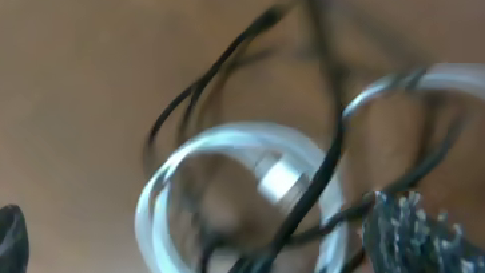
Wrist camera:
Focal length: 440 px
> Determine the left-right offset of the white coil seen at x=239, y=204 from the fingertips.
3.0cm right
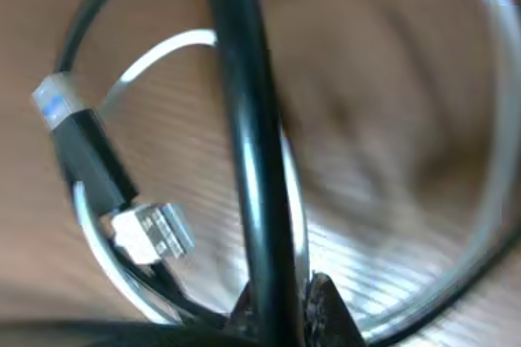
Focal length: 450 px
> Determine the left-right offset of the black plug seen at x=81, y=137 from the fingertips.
5.4cm left
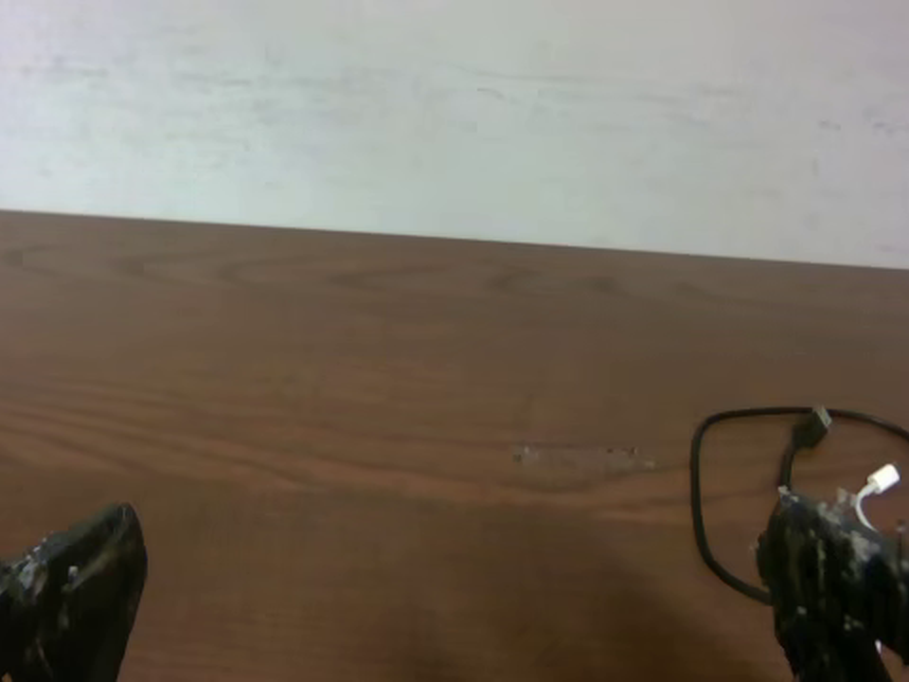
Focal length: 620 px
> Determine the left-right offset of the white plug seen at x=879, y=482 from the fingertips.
24.5cm right
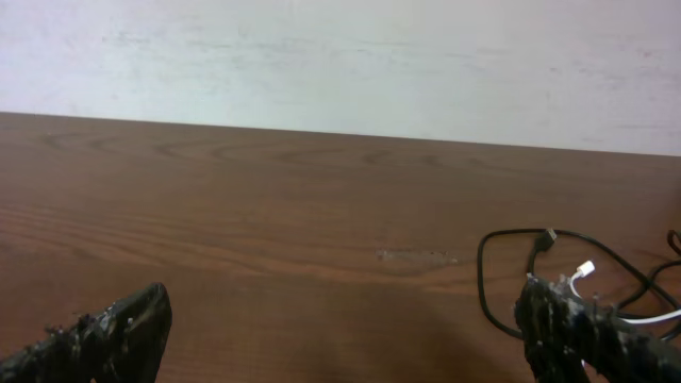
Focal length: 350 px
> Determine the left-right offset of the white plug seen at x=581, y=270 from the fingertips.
24.3cm right
